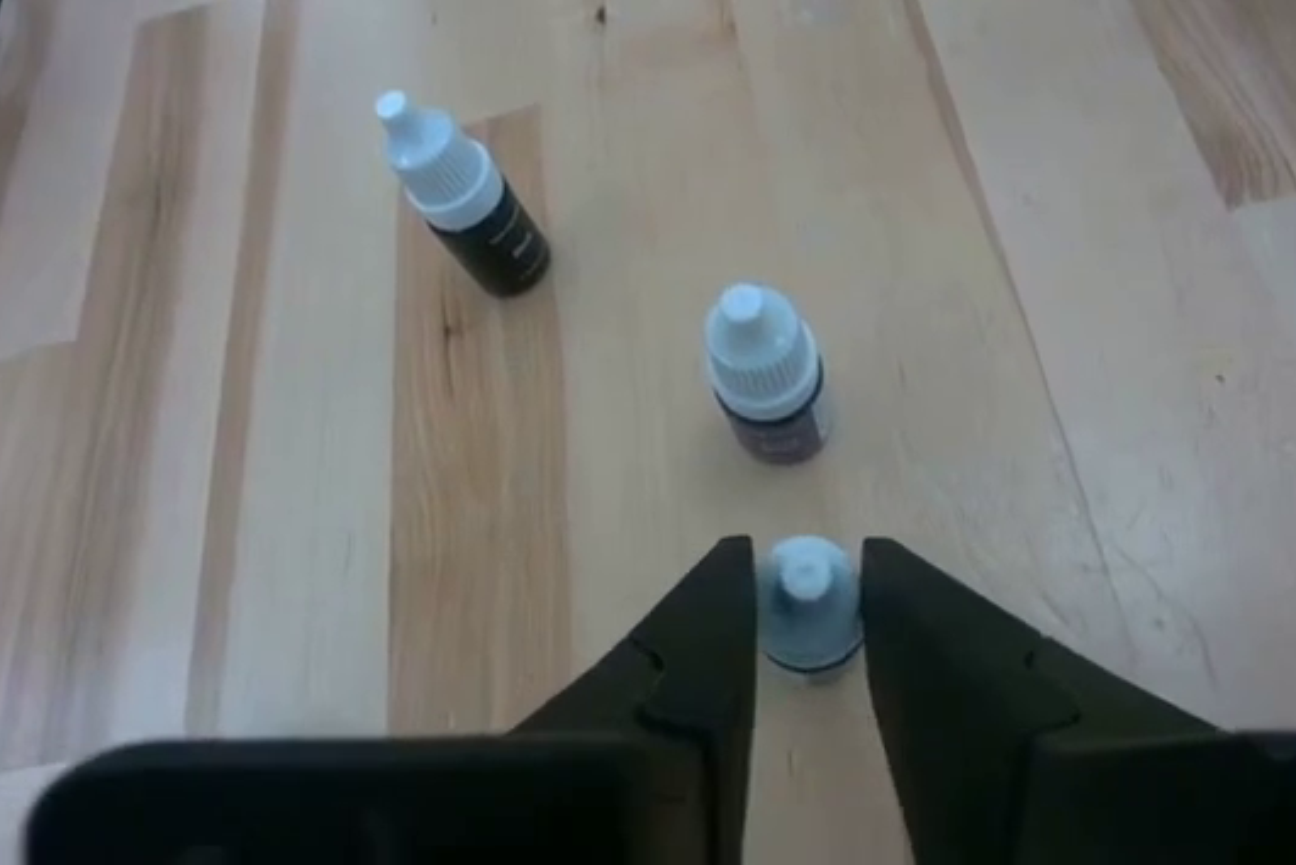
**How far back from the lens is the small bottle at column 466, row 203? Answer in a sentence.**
The distance between the lens and the small bottle at column 466, row 203 is 15.2 cm.

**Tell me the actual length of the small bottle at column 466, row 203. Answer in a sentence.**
The estimated length of the small bottle at column 466, row 203 is 4.8 cm.

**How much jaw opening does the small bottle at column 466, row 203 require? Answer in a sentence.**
The span of the small bottle at column 466, row 203 from edge to edge is 1.7 cm.

